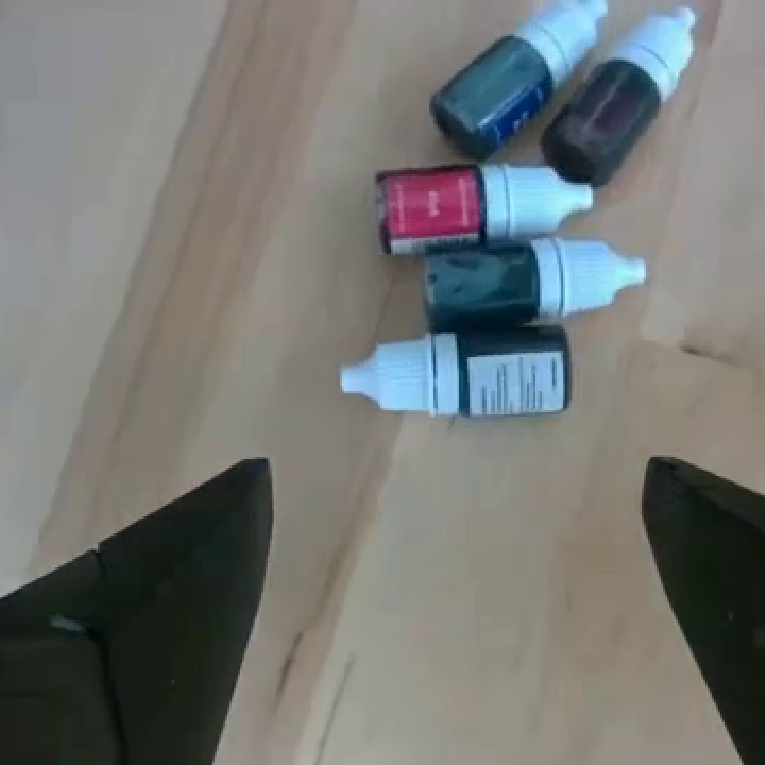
Please estimate the real-world length of the small vial at pixel (494, 372), taking its longest visible dimension. No need to be exact. Write numbers in words. five centimetres
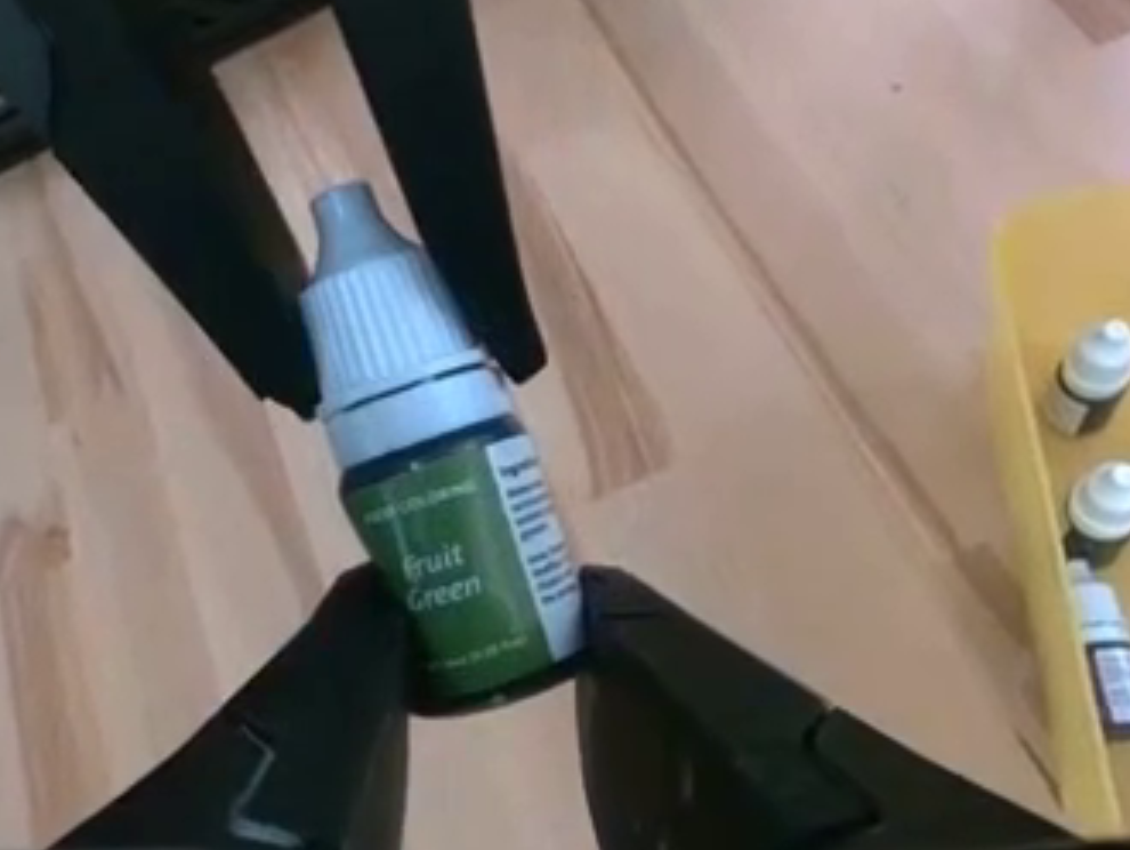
Please estimate the real-world length of the green vial, taking its longest visible dimension. No need to be exact. Write numbers in words. five centimetres
